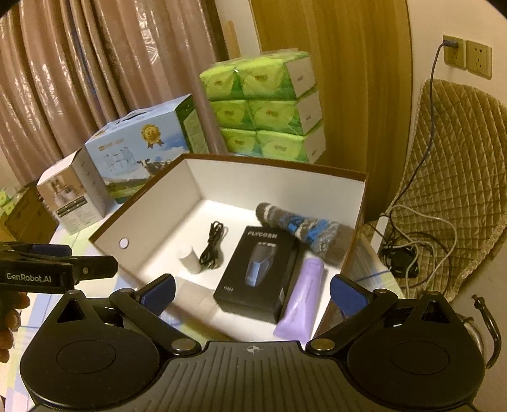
**Along the image's horizontal, which way should someone push the slim lilac tube to move it toward the small white cylinder at (187, 256), left or right?**
left

**Which side of the slim lilac tube would I tap, right or left as seen in the image, to move it closer to the small white cylinder at (187, 256)?**
right

